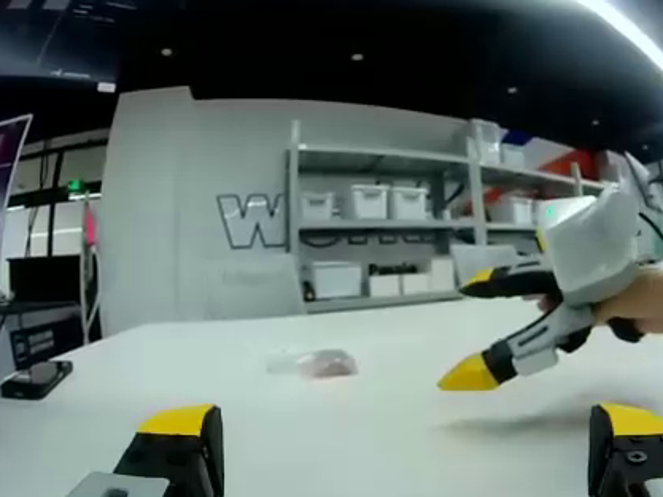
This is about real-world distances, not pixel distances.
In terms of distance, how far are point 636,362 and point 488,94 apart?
373.2cm

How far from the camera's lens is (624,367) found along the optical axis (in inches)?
11.38

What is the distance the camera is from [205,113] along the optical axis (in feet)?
9.99

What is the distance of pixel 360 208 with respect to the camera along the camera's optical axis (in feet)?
8.18

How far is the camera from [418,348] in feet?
1.91

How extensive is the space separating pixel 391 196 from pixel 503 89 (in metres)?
2.02

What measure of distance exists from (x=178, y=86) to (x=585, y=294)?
3.82 meters

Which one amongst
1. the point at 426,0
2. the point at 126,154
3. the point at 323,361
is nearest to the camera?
the point at 323,361

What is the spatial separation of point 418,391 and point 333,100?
11.115 feet

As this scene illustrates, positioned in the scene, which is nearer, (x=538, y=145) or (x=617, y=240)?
(x=617, y=240)

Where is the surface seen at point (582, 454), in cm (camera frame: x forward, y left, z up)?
(16.1, -17.6, -15.5)

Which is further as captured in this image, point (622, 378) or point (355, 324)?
point (355, 324)

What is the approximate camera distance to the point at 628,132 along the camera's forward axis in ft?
10.28

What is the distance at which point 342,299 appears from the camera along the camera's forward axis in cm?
248.5

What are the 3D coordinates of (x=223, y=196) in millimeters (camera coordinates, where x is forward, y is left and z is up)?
(2946, 999, 474)

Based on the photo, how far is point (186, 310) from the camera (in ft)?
8.93

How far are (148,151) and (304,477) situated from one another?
341.1 centimetres

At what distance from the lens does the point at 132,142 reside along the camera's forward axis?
2859 mm

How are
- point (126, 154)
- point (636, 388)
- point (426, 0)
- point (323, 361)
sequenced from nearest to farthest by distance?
point (636, 388)
point (323, 361)
point (426, 0)
point (126, 154)

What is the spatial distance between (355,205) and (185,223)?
1553 millimetres

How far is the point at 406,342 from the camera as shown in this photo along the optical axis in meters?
0.65

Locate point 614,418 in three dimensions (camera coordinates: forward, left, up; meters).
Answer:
(0.067, -0.085, -0.054)

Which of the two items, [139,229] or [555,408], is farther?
[139,229]
